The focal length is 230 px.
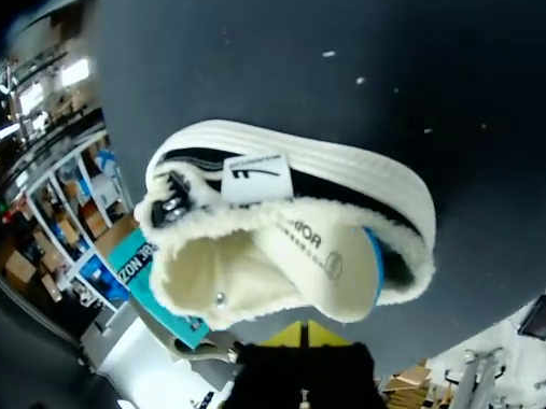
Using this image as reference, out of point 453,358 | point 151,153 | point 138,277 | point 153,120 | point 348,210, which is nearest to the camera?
point 348,210

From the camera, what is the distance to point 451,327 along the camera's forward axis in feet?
0.456

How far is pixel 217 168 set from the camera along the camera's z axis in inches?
5.47

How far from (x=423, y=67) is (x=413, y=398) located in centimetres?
315.7

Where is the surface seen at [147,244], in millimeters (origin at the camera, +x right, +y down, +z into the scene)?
(-327, 91, 510)

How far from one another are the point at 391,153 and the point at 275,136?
7.4cm

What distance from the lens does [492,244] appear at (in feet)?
0.292

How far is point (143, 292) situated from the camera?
405mm

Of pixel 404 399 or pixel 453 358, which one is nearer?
pixel 453 358

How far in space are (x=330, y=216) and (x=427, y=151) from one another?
0.220 ft

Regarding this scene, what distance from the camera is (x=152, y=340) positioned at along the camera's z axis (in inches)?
121.32

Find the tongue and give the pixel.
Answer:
(327, 268)

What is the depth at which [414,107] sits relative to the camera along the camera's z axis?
0.296 ft

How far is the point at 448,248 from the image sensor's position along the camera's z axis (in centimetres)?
11.3

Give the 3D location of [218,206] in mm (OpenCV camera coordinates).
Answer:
(-25, 0, 102)

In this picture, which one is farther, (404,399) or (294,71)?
(404,399)

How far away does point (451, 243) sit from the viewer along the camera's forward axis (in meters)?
0.110

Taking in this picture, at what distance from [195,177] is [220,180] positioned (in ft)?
0.066
